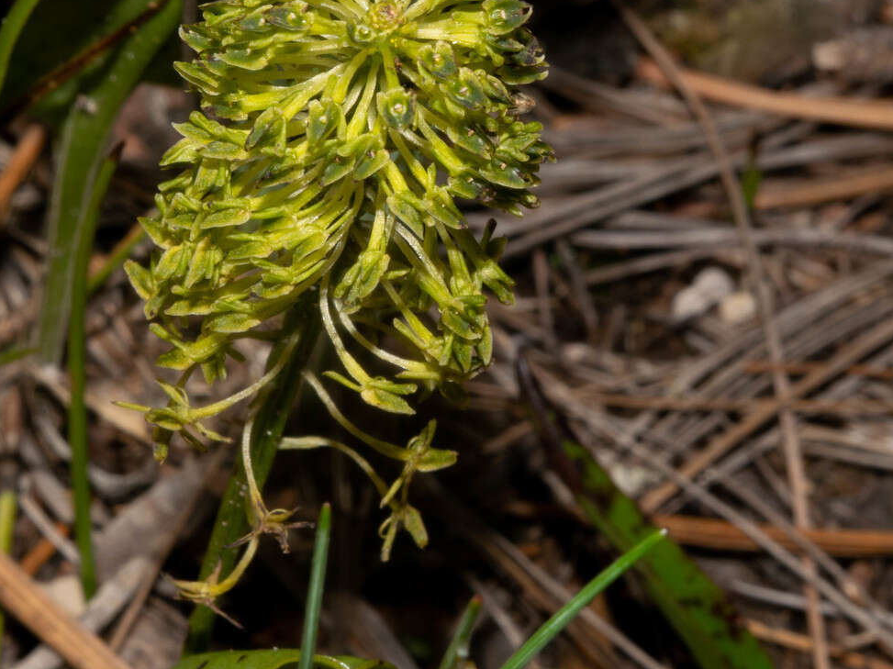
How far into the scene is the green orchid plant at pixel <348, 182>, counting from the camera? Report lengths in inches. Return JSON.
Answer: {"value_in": 6.1}
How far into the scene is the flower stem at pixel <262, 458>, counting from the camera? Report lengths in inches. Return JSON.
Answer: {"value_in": 6.9}
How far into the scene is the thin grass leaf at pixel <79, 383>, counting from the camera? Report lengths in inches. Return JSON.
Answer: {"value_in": 8.1}
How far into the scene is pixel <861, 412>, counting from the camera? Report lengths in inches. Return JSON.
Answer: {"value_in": 10.3}
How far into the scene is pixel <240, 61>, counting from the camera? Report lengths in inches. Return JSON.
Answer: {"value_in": 6.0}
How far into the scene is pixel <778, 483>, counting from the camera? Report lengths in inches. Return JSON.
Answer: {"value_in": 10.1}
